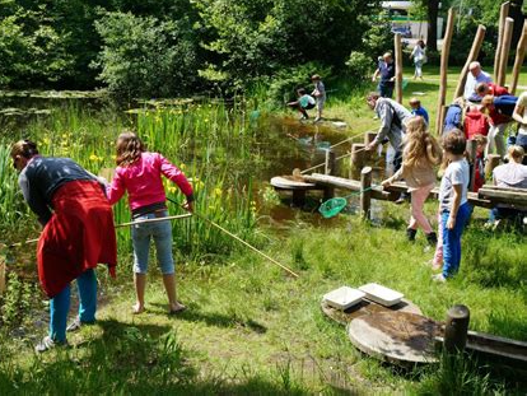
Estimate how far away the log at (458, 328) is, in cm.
359.2
